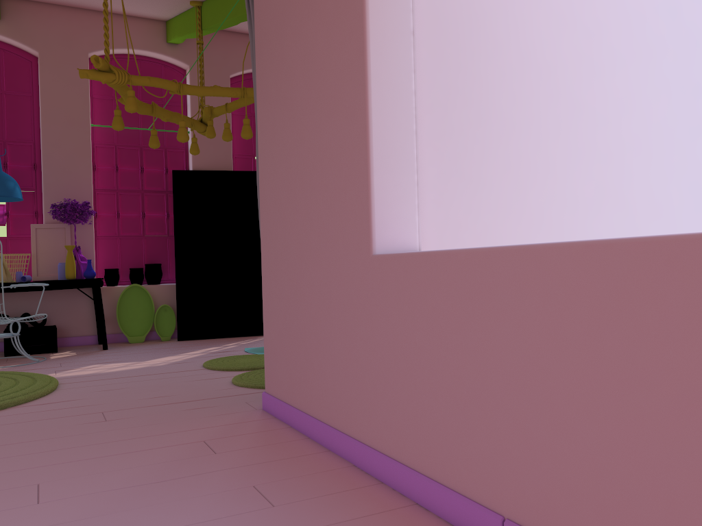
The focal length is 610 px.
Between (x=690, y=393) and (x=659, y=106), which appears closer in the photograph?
(x=690, y=393)

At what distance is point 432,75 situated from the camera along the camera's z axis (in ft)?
9.04

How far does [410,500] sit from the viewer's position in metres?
2.27

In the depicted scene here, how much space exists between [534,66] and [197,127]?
399 centimetres

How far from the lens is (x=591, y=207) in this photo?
3.21 m

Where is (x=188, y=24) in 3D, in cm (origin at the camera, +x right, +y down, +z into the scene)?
(-182, -275, 679)

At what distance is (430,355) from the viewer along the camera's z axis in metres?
2.16

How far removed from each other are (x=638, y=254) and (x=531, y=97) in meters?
1.84

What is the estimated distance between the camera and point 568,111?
3140mm

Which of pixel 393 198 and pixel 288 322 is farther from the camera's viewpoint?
pixel 288 322

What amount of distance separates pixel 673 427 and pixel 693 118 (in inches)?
115

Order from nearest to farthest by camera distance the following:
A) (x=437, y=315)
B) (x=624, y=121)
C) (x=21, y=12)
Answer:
(x=437, y=315) < (x=624, y=121) < (x=21, y=12)

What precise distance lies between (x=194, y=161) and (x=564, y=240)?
19.7 feet

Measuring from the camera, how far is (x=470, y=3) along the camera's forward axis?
2854 mm

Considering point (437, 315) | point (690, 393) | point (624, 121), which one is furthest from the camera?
point (624, 121)

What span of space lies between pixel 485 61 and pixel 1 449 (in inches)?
121

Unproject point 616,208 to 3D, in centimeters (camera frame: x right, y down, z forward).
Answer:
(144, -33, 330)

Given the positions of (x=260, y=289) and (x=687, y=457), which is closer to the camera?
(x=687, y=457)

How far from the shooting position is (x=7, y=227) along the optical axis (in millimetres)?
7239

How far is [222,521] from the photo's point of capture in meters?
2.13

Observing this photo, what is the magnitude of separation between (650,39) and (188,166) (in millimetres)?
6171

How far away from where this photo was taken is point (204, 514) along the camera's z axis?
2195 millimetres

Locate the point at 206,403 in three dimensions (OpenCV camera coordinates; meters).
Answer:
(-0.96, 0.88, 4.01)
